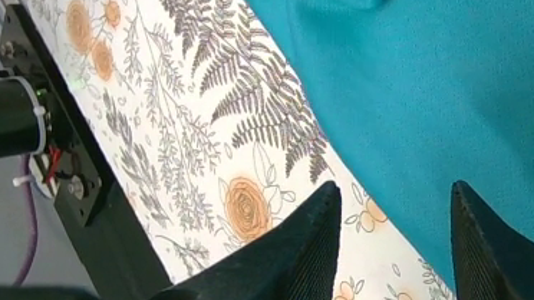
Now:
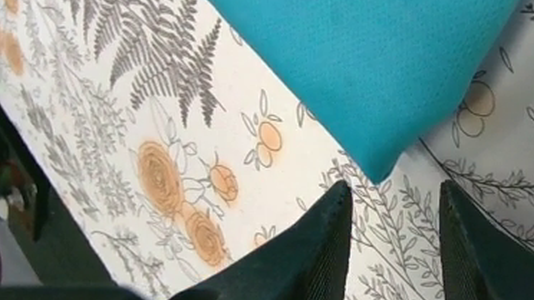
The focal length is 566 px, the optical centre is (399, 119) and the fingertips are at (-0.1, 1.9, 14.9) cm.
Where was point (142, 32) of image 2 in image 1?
[260, 87]
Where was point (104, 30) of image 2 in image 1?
[216, 73]
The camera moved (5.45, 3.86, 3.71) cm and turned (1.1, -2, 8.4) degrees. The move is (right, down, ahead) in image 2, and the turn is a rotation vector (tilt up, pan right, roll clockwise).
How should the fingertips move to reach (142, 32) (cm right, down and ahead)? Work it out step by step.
Same point in image 1: (260, 87)
Lens distortion: small
Corrected for the turn = (260, 87) rotated by (-1.1, 2, -8.4) degrees = (278, 117)
Shift in x = 278 − 142 = 136 px
Pixels from centre = 278 − 399 = -121 px
Depth = (focal length × move right − pixels from centre × move ahead) ÷ shift = (566 × 5.45 − (-121) × 3.71) ÷ 136 = (3084.7 − (-448.91)) ÷ 136 = 3533.61 ÷ 136 = 26.0 cm
Right of the camera = (x − centre x) × depth ÷ focal length = (142 − 399) × 26.0 ÷ 566 = -11.8 cm
Down from the camera = (y − centre y) × depth ÷ focal length = (32 − 119) × 26.0 ÷ 566 = -4.0 cm
From the fingertips = (right, down, depth) − fingertips = (-11.8, -4.0, 26.0) − (-0.1, 1.9, 14.9) = (-11.7, -5.9, 11.1) cm
Would closing now pinch that exact spot? no
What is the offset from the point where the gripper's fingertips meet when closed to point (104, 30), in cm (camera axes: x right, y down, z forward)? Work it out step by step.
Same point in image 1: (216, 73)
Lens distortion: small
Corrected for the turn = (216, 73) rotated by (-1.1, 2, -8.4) degrees = (234, 110)
Shift in x = 234 − 104 = 130 px
Pixels from centre = 234 − 399 = -165 px
Depth = (focal length × move right − pixels from centre × move ahead) ÷ shift = (566 × 5.45 − (-165) × 3.71) ÷ 130 = (3084.7 − (-612.15)) ÷ 130 = 3696.85 ÷ 130 = 28.4 cm
Right of the camera ≈ -15.0 cm
Down from the camera ≈ -4.5 cm
From the fingertips = (right, down, depth) − fingertips = (-15.0, -4.5, 28.4) − (-0.1, 1.9, 14.9) = (-14.9, -6.4, 13.5) cm
Would closing now pinch that exact spot? no
